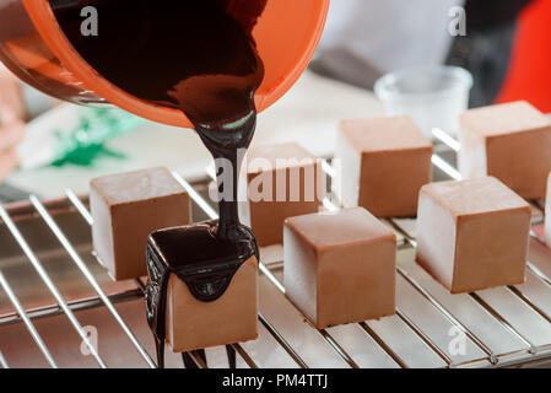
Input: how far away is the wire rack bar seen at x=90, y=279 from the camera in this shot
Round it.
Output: The wire rack bar seen at x=90, y=279 is at a depth of 78 cm.
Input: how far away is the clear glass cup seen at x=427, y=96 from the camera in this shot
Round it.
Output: The clear glass cup seen at x=427, y=96 is at a depth of 107 cm.
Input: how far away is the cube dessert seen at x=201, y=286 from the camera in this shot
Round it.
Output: The cube dessert seen at x=201, y=286 is at a depth of 73 cm.
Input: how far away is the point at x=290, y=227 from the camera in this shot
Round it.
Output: The point at x=290, y=227 is at a depth of 76 cm.
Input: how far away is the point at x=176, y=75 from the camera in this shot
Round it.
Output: The point at x=176, y=75 is at a depth of 73 cm.
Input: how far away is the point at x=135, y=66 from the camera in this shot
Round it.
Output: The point at x=135, y=66 is at a depth of 73 cm.
